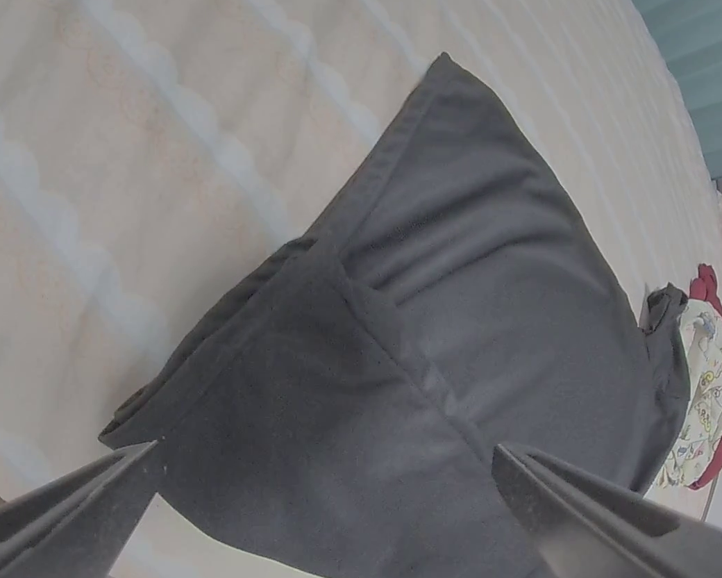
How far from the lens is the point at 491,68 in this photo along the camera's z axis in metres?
0.262

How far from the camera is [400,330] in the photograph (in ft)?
0.618

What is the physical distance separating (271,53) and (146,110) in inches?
2.89

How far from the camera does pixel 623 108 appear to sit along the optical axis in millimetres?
442

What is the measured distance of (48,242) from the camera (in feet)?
0.359

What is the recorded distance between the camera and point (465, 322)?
0.217 metres

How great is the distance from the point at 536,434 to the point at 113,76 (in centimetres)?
34.5

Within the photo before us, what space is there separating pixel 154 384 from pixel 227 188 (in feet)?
0.291

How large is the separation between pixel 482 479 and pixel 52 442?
0.240 m

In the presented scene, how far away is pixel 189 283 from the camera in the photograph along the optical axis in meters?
0.140

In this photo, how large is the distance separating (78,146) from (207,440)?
0.133 m

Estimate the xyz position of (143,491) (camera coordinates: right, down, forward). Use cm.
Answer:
(-5.5, 5.4, 7.7)

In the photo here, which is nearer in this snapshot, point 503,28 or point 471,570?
point 471,570

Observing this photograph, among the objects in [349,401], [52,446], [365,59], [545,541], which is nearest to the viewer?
[545,541]

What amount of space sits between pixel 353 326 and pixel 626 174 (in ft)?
1.494

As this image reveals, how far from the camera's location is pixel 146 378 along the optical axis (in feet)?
0.420

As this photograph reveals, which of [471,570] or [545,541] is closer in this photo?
[545,541]

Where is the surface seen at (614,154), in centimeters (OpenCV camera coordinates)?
(31.9, -16.3, 38.6)

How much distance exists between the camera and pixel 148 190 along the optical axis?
13.1 centimetres

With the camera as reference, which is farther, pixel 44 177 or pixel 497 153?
pixel 497 153

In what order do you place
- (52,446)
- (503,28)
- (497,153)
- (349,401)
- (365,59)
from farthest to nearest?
(503,28) → (497,153) → (365,59) → (349,401) → (52,446)

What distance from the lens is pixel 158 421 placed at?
11.9 cm

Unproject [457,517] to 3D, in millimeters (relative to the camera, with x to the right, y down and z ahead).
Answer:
(64, 146, 207)
